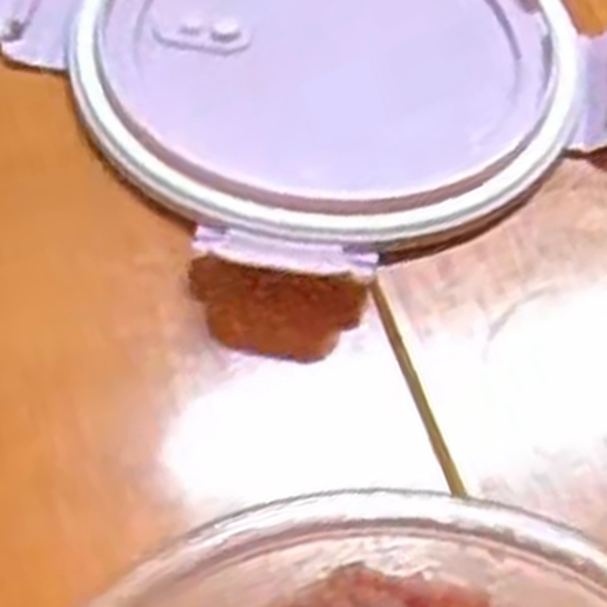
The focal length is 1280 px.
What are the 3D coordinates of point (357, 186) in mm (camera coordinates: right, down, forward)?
(17, -37, 407)

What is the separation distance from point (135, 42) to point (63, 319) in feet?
0.361

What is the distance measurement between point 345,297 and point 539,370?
60mm

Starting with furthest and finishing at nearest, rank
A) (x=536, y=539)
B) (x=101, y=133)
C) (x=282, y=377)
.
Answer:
(x=101, y=133), (x=282, y=377), (x=536, y=539)

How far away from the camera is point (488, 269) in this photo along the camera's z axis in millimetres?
389

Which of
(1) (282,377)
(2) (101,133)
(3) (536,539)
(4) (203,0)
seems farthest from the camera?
(4) (203,0)

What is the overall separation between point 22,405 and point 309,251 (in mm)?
90

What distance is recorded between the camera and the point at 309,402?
1.171 feet

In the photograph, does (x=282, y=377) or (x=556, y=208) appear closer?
(x=282, y=377)

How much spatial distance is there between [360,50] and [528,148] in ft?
0.235

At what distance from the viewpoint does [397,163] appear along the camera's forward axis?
0.413 m

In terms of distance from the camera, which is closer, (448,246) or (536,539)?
(536,539)

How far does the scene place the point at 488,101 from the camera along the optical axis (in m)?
0.423

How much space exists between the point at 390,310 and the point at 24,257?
0.359ft

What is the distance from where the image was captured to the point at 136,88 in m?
0.416

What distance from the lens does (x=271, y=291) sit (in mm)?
374

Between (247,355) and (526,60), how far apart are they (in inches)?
5.83

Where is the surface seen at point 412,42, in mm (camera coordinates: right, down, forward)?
(37, -90, 444)

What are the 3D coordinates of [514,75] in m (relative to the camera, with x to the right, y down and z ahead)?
(0.070, -0.076, 0.429)

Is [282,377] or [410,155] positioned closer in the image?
[282,377]

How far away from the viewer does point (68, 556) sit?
1.065 ft

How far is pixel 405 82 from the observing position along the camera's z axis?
1.427 feet

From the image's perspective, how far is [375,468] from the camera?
0.344m
